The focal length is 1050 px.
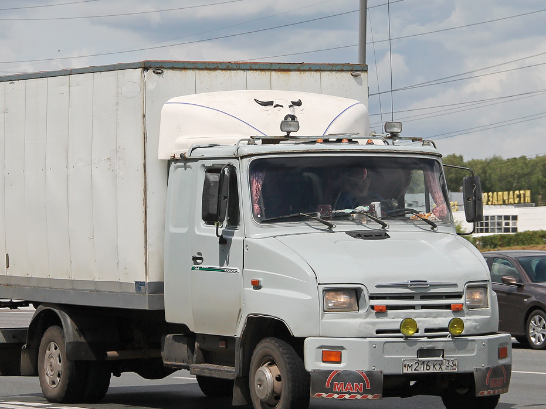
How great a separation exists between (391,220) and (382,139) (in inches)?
31.7

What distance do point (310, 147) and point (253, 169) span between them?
0.53 metres

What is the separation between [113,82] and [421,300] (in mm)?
3949

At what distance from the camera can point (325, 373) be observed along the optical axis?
8.10 meters

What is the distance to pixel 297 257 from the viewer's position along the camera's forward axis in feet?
27.4

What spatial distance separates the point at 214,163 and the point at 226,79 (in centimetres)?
144

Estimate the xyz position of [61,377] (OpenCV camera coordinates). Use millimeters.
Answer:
(-2234, 1829, 11077)

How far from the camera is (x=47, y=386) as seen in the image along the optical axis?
447 inches

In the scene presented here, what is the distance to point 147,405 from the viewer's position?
11.0 m

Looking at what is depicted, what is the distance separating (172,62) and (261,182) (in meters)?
1.91

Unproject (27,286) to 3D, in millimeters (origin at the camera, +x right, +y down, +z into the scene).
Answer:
(-2702, 902, 11568)

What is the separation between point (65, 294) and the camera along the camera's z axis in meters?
11.0

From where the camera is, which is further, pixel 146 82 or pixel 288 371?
pixel 146 82

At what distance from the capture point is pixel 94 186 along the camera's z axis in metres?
10.6

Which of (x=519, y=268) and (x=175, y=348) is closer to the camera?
(x=175, y=348)

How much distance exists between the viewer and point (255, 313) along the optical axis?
870 cm

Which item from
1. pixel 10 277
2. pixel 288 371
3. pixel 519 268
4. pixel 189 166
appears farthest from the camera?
pixel 519 268

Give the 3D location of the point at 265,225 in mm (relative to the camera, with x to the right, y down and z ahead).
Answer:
(-60, 177, 8906)

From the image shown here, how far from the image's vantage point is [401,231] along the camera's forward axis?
29.7 feet

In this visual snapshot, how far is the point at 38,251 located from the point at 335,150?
3.93m

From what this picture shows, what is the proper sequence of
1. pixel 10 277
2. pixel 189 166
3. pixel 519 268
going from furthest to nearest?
pixel 519 268 > pixel 10 277 > pixel 189 166

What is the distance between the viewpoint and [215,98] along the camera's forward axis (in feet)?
33.0

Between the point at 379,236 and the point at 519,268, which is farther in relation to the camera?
the point at 519,268
